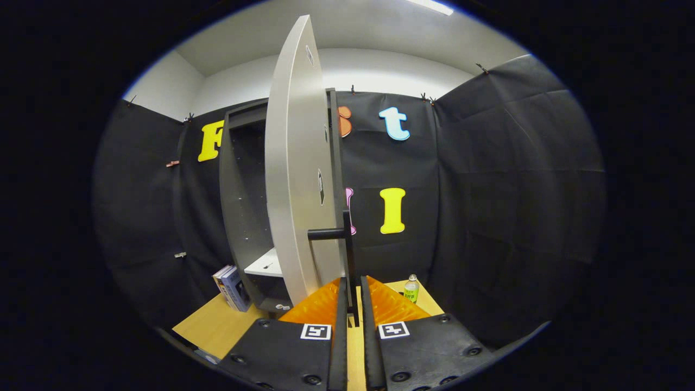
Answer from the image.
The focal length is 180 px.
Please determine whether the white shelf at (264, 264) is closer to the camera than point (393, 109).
yes

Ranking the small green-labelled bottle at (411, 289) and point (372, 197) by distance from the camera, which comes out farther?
point (372, 197)

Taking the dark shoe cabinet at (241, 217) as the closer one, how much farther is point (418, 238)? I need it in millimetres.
258 mm

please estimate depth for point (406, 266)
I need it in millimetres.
511 mm

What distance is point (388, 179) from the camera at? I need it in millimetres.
466 mm

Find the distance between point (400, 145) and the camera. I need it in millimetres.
457 mm

